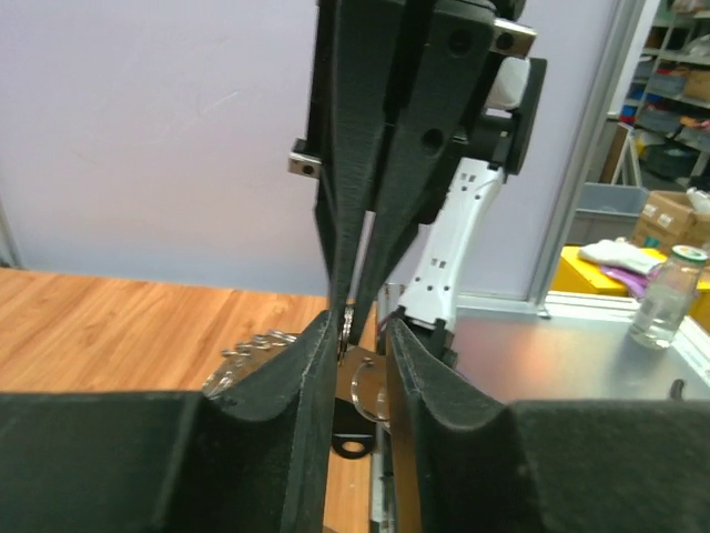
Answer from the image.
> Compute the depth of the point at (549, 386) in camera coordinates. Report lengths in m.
Approximately 0.629 m.
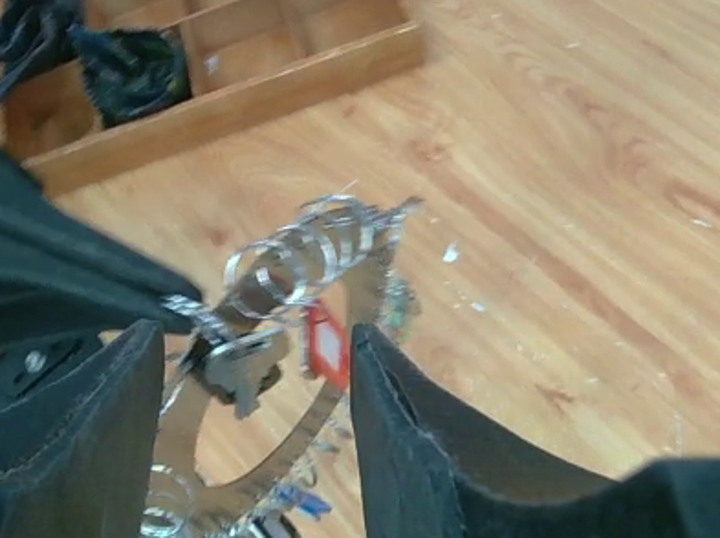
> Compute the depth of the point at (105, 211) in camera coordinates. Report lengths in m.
Approximately 0.563 m.
